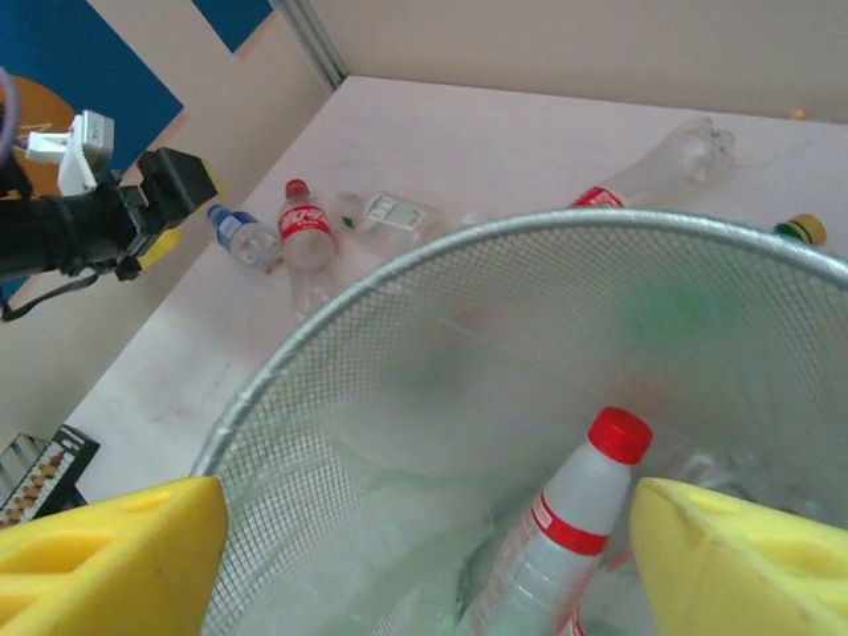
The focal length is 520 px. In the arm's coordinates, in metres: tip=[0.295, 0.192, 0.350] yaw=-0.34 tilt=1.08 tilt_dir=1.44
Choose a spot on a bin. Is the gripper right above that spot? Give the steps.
Bin: pixel (392, 437)
Where the gripper would land: (581, 600)
Gap right in the image ~ -0.073 m
Gap up in the image ~ 0.070 m
Image right, in the arm's axes = (cos(yaw), sin(yaw)) = (cos(-0.34), sin(-0.34)) = (0.943, -0.333)
Image up, in the arm's axes = (-sin(yaw), cos(yaw)) = (0.333, 0.943)
Move = gap right * image right + gap up * image up = -0.073 * (0.943, -0.333) + 0.070 * (0.333, 0.943) = (-0.046, 0.090) m
Target = tip + move = (0.295, 0.192) + (-0.046, 0.090) = (0.249, 0.282) m
Length of the move = sqrt((-0.046)**2 + 0.090**2) = 0.101 m
Lined up (within 0.02 m)? 0.101 >= 0.02, so no
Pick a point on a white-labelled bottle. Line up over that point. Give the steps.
White-labelled bottle: pixel (549, 555)
Where the gripper would land: (581, 600)
Gap right in the image ~ -0.015 m
Gap up in the image ~ 0.023 m
Image right, in the arm's axes = (cos(yaw), sin(yaw)) = (cos(-0.34), sin(-0.34)) = (0.943, -0.333)
Image up, in the arm's axes = (-sin(yaw), cos(yaw)) = (0.333, 0.943)
Move = gap right * image right + gap up * image up = -0.015 * (0.943, -0.333) + 0.023 * (0.333, 0.943) = (-0.006, 0.027) m
Target = tip + move = (0.295, 0.192) + (-0.006, 0.027) = (0.289, 0.219) m
Length of the move = sqrt((-0.006)**2 + 0.027**2) = 0.028 m
Lined up before the move (within 0.02 m)? 0.028 >= 0.02, so no
